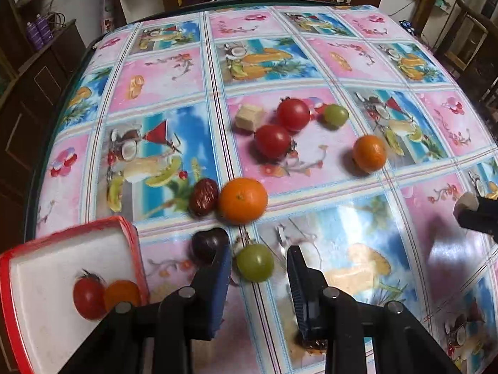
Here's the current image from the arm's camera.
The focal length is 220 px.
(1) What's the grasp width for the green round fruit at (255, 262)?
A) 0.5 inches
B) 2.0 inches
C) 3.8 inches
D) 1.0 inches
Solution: D) 1.0 inches
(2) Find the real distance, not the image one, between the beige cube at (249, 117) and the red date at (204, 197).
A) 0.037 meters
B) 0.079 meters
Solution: B) 0.079 meters
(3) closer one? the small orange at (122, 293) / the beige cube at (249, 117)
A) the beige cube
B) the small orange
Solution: B) the small orange
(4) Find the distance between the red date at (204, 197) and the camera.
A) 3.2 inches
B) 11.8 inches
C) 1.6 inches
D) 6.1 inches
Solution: D) 6.1 inches
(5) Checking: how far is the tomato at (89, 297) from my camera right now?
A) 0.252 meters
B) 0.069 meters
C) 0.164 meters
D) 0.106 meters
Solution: D) 0.106 meters
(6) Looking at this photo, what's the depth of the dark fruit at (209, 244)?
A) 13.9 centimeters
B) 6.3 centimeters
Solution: A) 13.9 centimeters
